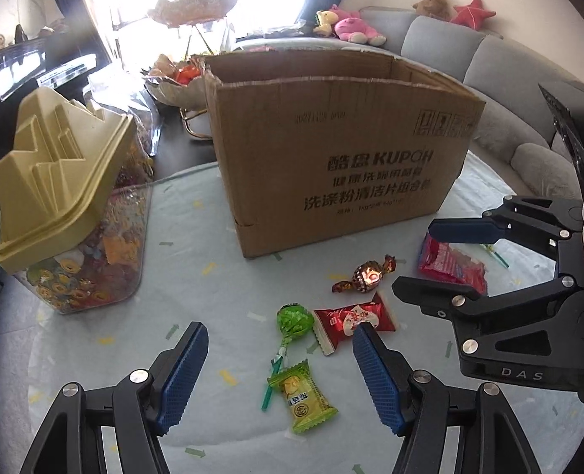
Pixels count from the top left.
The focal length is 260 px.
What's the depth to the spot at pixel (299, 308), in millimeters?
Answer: Roughly 171mm
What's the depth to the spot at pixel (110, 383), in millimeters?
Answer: Roughly 141mm
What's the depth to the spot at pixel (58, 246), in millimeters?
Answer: Roughly 122mm
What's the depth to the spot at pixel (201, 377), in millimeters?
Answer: Roughly 154mm
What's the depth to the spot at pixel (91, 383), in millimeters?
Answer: Roughly 137mm
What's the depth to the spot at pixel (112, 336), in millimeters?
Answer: Roughly 168mm
